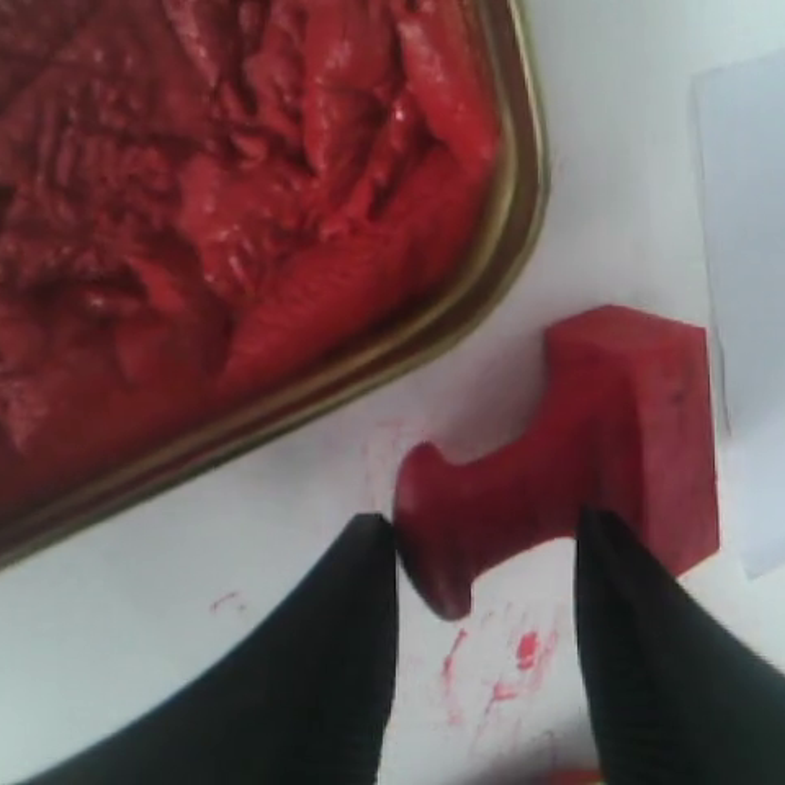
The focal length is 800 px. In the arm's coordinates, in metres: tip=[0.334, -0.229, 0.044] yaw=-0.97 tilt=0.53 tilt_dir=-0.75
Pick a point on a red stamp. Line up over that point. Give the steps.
Red stamp: pixel (623, 426)
Going straight down, the gripper lands at: (478, 565)
Gap right in the image ≈ 0.021 m
Gap up in the image ≈ 0.021 m
Image right, in the arm's axes = (cos(yaw), sin(yaw)) = (cos(-0.97), sin(-0.97)) = (0.565, -0.825)
Image up, in the arm's axes = (-sin(yaw), cos(yaw)) = (0.825, 0.565)
Move = gap right · image right + gap up · image up = 0.021 · (0.565, -0.825) + 0.021 · (0.825, 0.565) = (0.029, -0.005) m
Target = tip + move = (0.334, -0.229) + (0.029, -0.005) = (0.363, -0.234) m
Length of the move = √(0.029² + (-0.005)²) = 0.029 m
Already lined up (within 0.02 m)? 0.029 ≥ 0.02, so no
